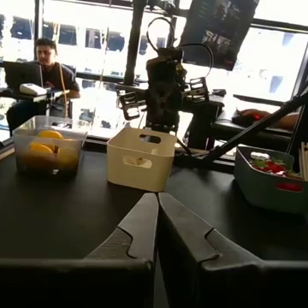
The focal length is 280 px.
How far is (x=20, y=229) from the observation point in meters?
0.370

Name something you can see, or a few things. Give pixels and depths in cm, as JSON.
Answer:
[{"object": "person", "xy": [46, 73], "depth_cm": 232.3}]

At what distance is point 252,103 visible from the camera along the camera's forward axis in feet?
11.614

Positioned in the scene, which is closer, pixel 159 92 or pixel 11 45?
pixel 159 92

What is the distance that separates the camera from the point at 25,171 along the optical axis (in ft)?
1.785

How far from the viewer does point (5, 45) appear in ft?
9.552

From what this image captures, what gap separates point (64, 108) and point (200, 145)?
176.4 cm

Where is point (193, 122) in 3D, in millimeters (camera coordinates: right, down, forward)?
(151, -120, 1086)

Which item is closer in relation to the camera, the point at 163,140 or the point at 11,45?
the point at 163,140

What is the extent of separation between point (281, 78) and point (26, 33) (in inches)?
117.71

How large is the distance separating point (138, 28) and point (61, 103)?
5.175ft

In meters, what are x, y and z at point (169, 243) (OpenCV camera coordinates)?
(0.004, 0.026, 0.082)

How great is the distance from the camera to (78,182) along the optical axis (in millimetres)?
541

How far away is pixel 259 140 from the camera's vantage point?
96.2 centimetres

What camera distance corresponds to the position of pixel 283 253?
43.0 centimetres

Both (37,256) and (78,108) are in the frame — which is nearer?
(37,256)

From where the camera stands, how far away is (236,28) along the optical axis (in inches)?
51.17

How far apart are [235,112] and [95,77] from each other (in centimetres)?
228.5
